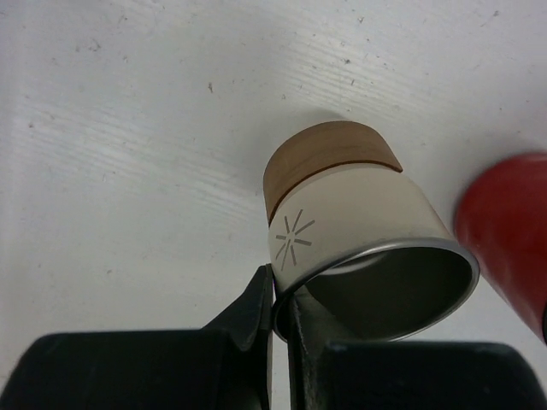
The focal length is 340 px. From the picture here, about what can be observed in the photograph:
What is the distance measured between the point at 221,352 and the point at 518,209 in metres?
0.171

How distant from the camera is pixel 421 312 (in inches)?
5.22

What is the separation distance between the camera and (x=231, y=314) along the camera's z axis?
8.8cm

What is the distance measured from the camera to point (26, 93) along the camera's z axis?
17.2 cm

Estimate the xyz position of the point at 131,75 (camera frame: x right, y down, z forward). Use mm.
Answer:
(-76, -69, 171)

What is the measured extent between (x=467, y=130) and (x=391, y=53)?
0.064 metres

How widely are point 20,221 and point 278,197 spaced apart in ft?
0.564

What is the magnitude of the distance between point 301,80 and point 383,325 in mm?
125

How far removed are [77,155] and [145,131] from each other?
0.043 meters

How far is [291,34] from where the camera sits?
166 mm

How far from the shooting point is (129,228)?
0.689ft

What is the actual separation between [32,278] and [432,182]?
0.879 feet

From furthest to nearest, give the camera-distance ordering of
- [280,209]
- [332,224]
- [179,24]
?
1. [179,24]
2. [280,209]
3. [332,224]

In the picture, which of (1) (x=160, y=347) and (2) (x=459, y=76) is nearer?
(1) (x=160, y=347)

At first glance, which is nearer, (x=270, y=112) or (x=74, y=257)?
(x=270, y=112)

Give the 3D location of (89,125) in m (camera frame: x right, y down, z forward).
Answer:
(-0.104, -0.046, 0.181)

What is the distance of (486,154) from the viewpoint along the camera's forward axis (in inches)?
7.86

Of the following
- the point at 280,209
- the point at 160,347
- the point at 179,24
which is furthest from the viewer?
the point at 179,24

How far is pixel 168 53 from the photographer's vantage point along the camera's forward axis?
167 mm

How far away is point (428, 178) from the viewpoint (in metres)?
0.205

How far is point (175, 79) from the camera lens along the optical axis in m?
0.173

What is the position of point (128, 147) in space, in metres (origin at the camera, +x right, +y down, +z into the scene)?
(-0.085, -0.035, 0.187)

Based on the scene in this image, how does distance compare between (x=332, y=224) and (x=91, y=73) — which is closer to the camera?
(x=332, y=224)
